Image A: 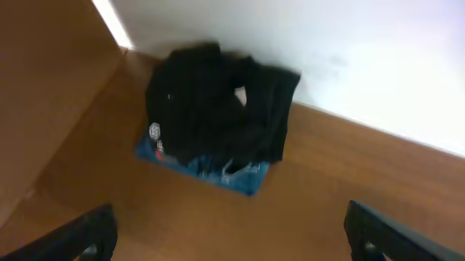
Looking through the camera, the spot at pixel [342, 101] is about 0.526 m away.
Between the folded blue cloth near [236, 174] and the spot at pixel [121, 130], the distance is 0.304 m.
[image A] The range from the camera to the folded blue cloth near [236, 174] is 0.461 m.
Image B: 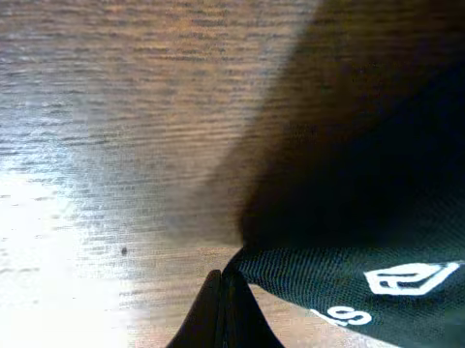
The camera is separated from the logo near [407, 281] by 0.100 m.
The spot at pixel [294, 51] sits 0.067 m from the camera.
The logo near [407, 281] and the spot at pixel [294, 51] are 0.081 m apart.
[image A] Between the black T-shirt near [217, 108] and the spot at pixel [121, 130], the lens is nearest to the black T-shirt near [217, 108].
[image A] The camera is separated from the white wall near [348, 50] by 0.407 m.
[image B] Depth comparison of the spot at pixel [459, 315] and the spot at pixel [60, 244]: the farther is the spot at pixel [459, 315].
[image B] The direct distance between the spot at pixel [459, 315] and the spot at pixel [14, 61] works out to 0.162 m.
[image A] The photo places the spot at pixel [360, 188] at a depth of 0.511 m.
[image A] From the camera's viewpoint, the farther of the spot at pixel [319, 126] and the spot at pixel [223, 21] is the spot at pixel [319, 126].
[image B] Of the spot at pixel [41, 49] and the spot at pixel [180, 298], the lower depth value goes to the spot at pixel [41, 49].
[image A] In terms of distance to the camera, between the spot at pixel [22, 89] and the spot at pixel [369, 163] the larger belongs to the spot at pixel [369, 163].
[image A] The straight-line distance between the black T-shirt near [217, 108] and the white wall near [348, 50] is 0.250 m.
